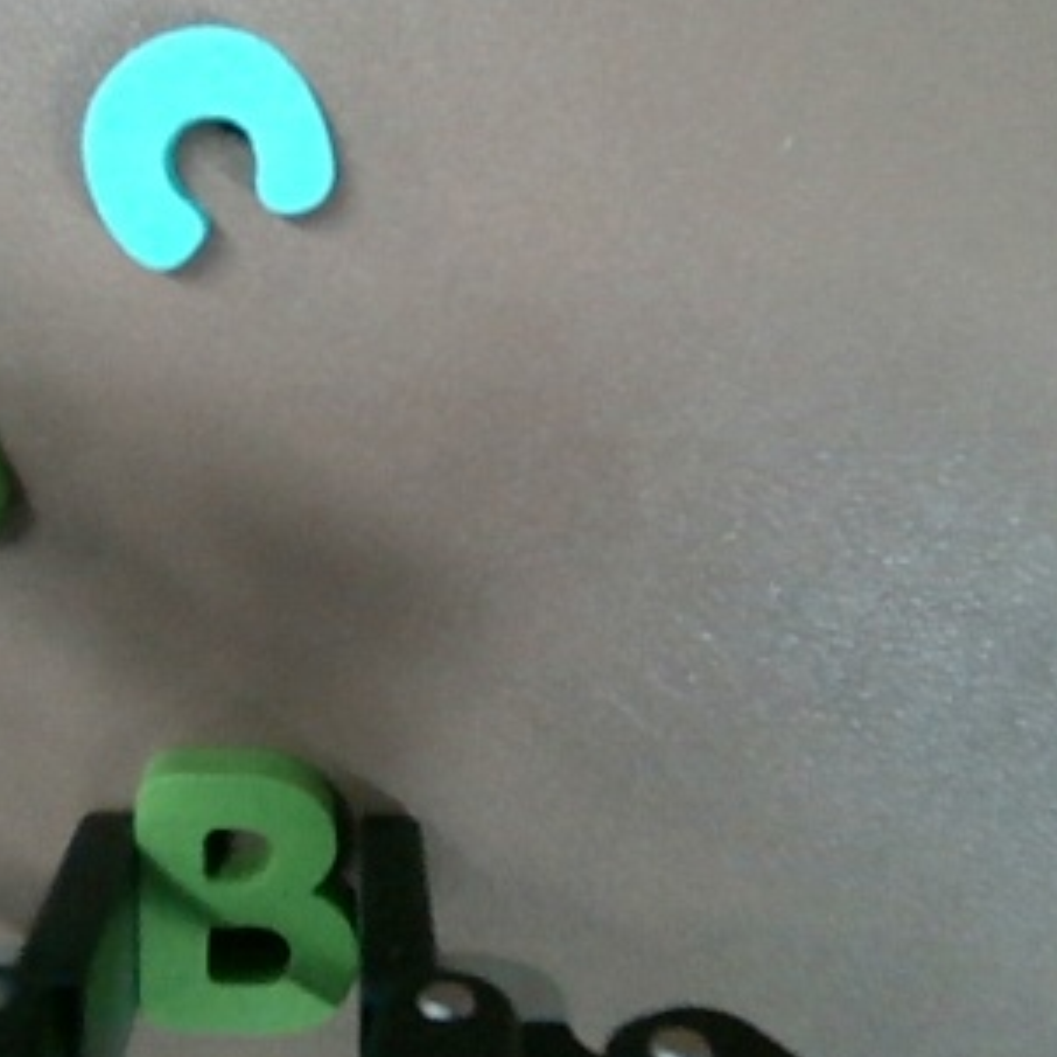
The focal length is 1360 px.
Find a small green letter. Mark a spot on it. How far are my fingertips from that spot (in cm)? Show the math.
Where the fingertips would meet: pixel (247, 937), depth ≈ 16.4 cm
Small green letter: pixel (246, 950), depth ≈ 15.7 cm
Forward = object depth - fingertip depth = 15.7 - 16.4 = -0.7 cm
Right of the fingertips ≈ 0.0 cm
Down from the fingertips ≈ -0.1 cm
Distance = √(forward² + right² + down²) = √((-0.7)² + 0.0² + (-0.1)²) = 0.7 cm
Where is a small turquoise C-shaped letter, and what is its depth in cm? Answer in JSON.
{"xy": [201, 75], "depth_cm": 13.6}
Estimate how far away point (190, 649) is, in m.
0.153
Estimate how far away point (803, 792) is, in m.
0.158
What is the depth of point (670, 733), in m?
0.156
